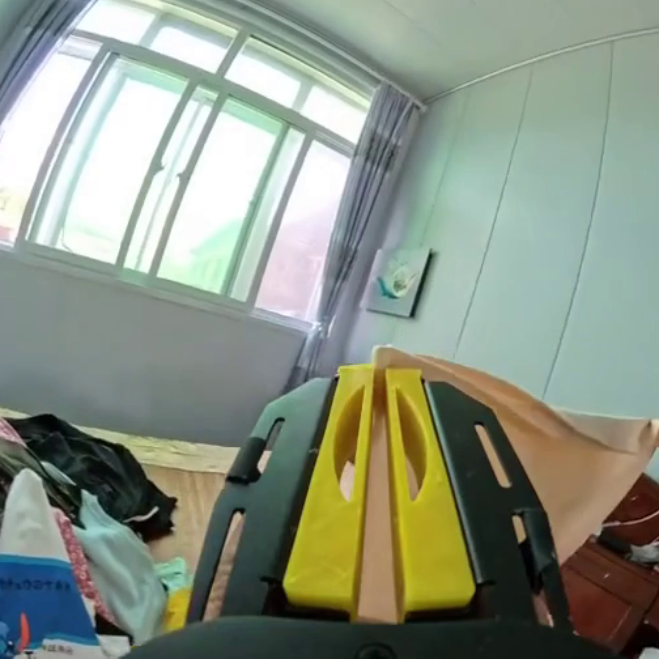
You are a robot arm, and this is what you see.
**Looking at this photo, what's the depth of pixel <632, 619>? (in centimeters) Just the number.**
84.3

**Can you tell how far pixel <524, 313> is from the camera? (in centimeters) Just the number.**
201.3

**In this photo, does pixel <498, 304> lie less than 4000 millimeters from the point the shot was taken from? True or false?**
True.

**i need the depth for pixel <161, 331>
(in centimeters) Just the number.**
300.4

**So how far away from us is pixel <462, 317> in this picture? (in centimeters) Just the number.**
247.2

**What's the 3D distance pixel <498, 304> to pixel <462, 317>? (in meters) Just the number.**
0.318

